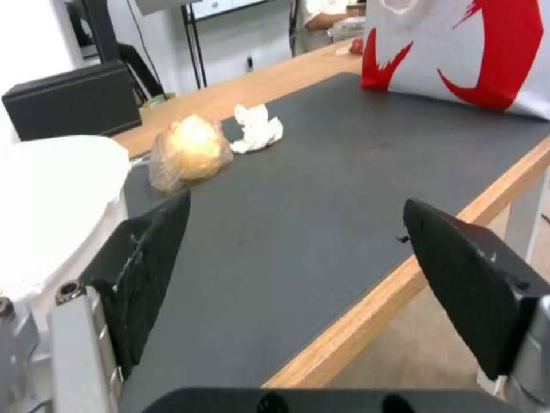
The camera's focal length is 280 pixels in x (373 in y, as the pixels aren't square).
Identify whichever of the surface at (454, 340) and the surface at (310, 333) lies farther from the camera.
The surface at (454, 340)
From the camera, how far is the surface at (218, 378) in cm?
About 17.6 cm
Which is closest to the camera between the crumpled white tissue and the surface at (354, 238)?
The surface at (354, 238)
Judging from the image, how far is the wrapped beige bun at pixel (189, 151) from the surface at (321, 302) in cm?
About 22.0 cm
